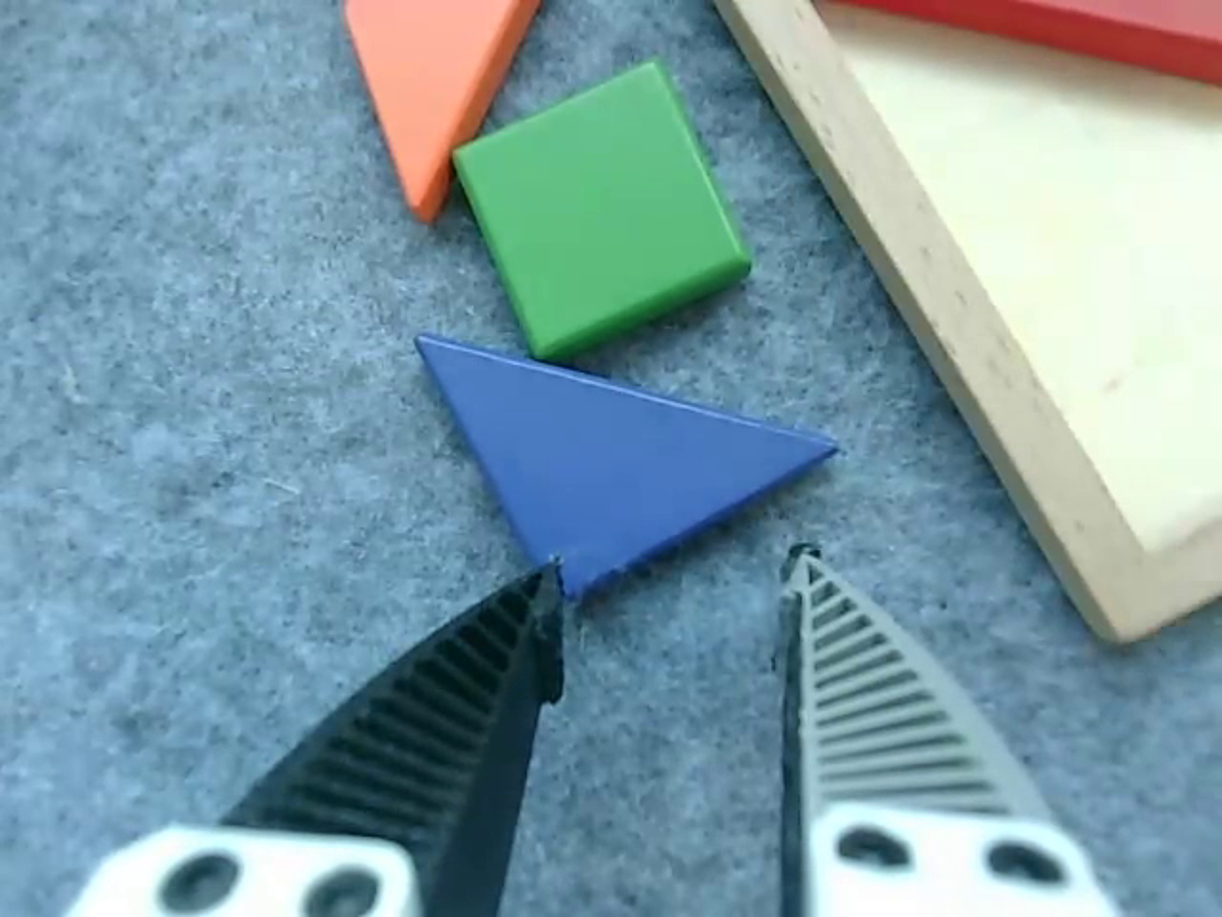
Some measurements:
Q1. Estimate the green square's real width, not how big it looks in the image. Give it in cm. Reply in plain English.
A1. roughly 3.4 cm

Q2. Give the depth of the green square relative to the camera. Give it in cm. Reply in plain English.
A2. Depth: 12.7 cm.

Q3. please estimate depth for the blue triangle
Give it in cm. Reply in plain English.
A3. It's roughly 12.4 cm from the lens.

